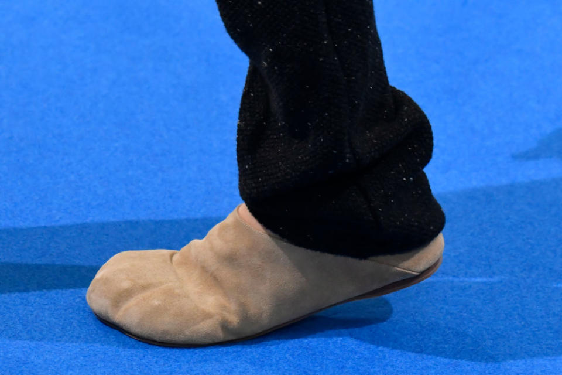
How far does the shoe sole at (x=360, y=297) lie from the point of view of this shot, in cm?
80.8 centimetres.
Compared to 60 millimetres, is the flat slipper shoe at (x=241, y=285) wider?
Yep.
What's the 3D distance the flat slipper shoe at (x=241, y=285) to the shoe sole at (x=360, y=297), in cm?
9.6 centimetres.
